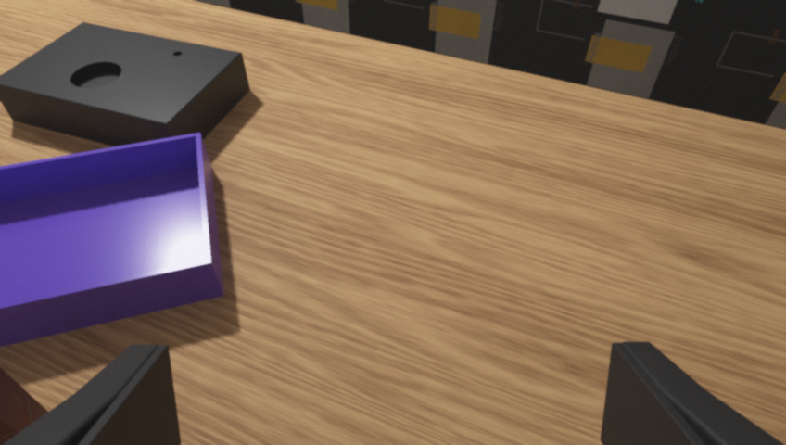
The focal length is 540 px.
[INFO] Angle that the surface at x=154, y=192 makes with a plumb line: 90°
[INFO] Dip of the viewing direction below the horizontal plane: 47°
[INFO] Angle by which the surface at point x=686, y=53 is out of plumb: 0°
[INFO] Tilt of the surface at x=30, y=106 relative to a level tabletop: 90°
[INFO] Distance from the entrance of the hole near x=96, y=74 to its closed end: 0.6 cm
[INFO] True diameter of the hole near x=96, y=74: 2.5 cm
